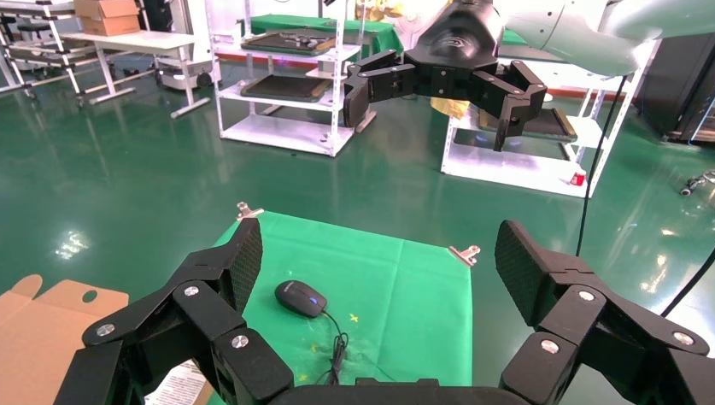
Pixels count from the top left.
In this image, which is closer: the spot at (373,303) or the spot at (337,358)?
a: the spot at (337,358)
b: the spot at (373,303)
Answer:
a
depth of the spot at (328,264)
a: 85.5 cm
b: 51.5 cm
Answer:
a
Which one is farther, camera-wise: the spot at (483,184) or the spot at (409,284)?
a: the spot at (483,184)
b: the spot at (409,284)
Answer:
a
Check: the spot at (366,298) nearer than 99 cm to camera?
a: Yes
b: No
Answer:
a
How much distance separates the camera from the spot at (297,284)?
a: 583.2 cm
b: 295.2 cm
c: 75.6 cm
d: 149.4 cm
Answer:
c
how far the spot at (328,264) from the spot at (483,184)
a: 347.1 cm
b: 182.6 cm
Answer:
b
